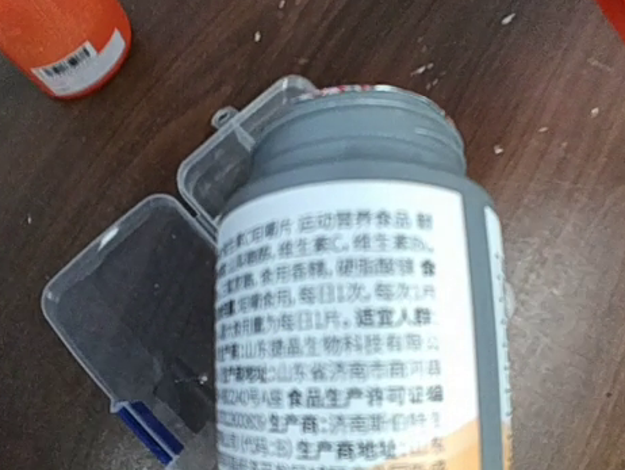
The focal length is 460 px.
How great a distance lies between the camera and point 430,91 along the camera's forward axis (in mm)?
192

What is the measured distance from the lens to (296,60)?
0.634 feet

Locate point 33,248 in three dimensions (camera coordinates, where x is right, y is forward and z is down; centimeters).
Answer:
(-12.4, 17.8, 0.3)

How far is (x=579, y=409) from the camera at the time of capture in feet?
0.549

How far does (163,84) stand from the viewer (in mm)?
191

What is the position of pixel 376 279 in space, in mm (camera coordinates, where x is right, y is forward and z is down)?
(8, 56, 5)

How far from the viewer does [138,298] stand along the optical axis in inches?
6.74

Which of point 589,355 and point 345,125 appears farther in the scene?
point 589,355

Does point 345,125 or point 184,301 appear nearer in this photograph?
point 345,125

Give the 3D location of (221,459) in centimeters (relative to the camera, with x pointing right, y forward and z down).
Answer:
(-1.4, 6.2, 3.3)

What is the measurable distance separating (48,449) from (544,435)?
219 mm

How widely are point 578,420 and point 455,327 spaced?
0.541 ft

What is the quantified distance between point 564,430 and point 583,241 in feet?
0.283

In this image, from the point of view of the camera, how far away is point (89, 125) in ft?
0.615

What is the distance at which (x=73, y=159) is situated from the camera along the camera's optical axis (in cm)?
18.5

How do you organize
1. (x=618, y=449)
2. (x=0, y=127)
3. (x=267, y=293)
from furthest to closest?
1. (x=0, y=127)
2. (x=618, y=449)
3. (x=267, y=293)

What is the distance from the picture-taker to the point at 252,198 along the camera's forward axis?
0.067 m

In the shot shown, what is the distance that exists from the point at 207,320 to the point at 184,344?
1.3cm

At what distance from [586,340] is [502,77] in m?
0.128

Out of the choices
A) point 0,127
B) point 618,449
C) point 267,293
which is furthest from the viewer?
point 0,127

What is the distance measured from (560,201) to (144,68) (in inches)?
7.81

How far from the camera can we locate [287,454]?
51 mm

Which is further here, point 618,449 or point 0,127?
point 0,127
